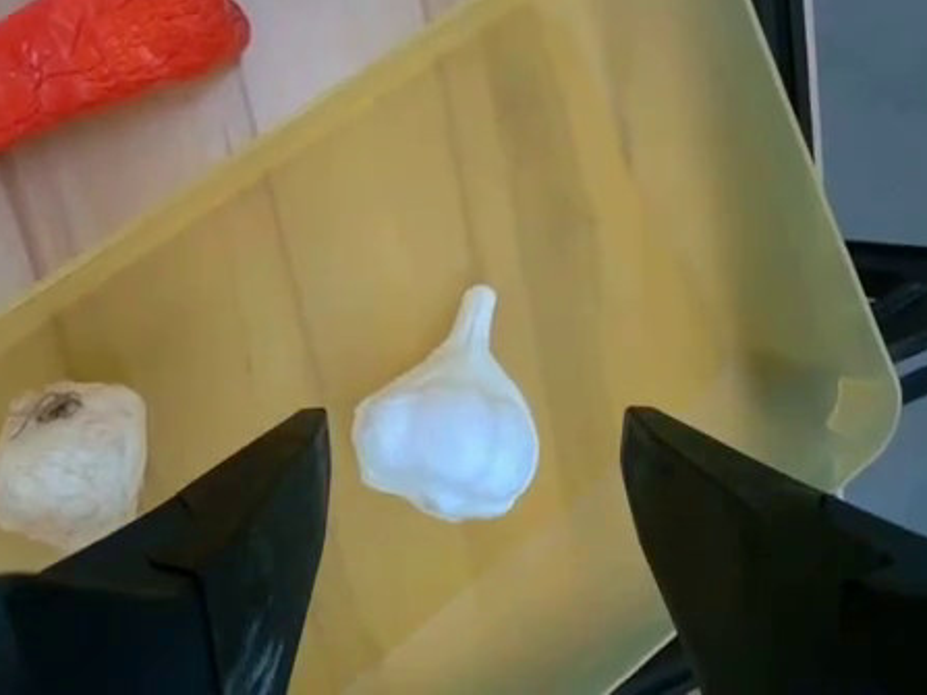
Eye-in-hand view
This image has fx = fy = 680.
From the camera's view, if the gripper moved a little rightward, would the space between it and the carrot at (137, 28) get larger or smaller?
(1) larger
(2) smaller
(1)
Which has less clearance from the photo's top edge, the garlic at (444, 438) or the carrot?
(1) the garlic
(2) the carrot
(2)
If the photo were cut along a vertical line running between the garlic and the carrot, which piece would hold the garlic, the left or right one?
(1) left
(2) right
(2)
